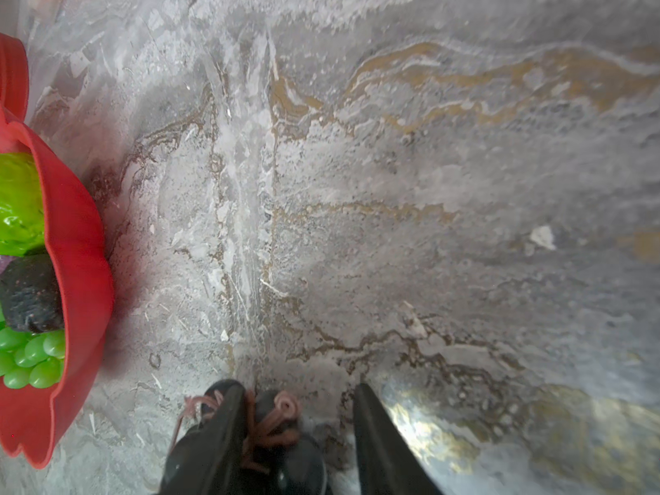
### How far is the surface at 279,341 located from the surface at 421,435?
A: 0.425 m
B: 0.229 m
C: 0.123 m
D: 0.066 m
D

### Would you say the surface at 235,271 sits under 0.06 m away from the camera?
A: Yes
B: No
B

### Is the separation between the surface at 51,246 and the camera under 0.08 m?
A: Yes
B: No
B

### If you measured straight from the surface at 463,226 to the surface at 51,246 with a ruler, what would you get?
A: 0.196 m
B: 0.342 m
A

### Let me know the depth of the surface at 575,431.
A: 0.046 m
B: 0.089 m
B

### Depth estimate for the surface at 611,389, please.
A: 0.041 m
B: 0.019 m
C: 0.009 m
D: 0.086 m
D

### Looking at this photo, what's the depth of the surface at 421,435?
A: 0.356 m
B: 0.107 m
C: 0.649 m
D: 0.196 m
B

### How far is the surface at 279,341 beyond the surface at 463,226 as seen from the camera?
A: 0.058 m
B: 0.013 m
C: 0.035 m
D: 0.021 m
C

